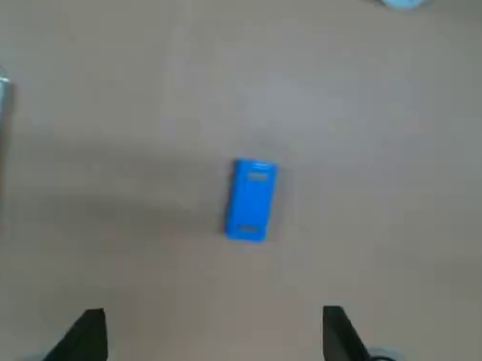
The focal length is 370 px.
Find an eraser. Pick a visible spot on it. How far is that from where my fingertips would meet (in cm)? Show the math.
Where the fingertips would meet: at (217, 309), depth ≈ 15.6 cm
Eraser: at (250, 199), depth ≈ 49.3 cm
Forward = object depth - fingertip depth = 49.3 - 15.6 = 33.7 cm
Right of the fingertips ≈ 2.5 cm
Down from the fingertips ≈ -3.0 cm
Total distance = sqrt(forward^2 + right^2 + down^2) = sqrt(33.7^2 + 2.5^2 + (-3.0)^2) = 33.9 cm
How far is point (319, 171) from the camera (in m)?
0.522
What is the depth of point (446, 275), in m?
0.552
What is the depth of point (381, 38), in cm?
50.1
